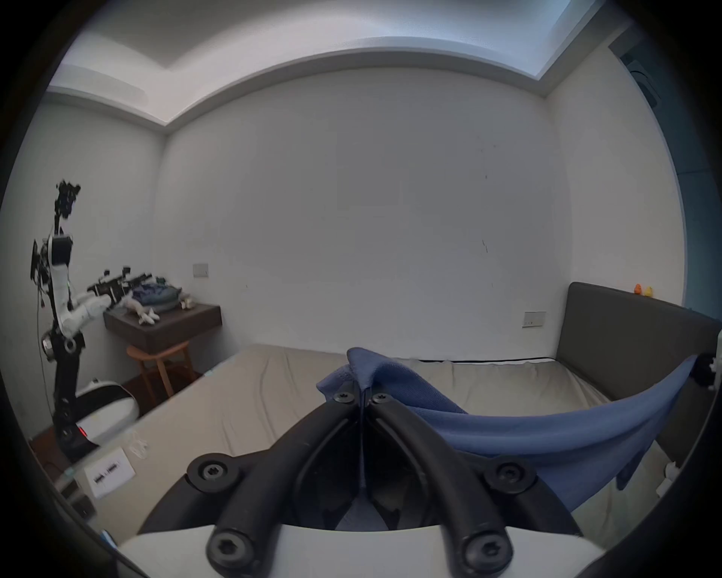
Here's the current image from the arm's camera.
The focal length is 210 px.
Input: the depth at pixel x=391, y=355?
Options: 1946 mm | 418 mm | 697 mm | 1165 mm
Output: 1165 mm
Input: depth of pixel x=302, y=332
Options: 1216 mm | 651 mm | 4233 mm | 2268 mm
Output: 1216 mm
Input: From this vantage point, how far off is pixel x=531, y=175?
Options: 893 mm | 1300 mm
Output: 893 mm
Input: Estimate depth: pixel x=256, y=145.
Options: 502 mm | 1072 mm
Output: 1072 mm
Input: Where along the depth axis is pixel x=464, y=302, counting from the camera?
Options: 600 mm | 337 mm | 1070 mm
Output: 1070 mm
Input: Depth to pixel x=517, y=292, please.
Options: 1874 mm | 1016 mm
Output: 1016 mm
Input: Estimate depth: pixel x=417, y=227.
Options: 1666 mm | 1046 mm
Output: 1046 mm
